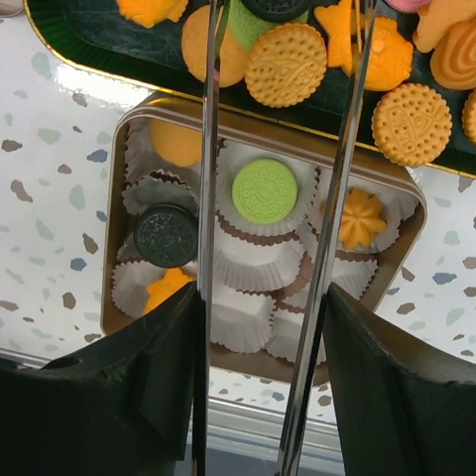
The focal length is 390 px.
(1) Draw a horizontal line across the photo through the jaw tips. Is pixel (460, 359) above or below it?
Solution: In the photo, pixel (460, 359) is below the jaw tips.
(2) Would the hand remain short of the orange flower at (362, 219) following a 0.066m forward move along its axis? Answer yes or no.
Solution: Yes
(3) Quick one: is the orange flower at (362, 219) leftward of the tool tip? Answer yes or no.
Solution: No
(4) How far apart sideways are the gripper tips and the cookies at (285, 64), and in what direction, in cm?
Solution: Best guess: 1cm to the right.
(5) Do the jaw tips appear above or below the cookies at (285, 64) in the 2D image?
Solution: In the 2D image, the jaw tips are below the cookies at (285, 64).
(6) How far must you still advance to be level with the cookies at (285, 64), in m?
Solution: 0.13m.
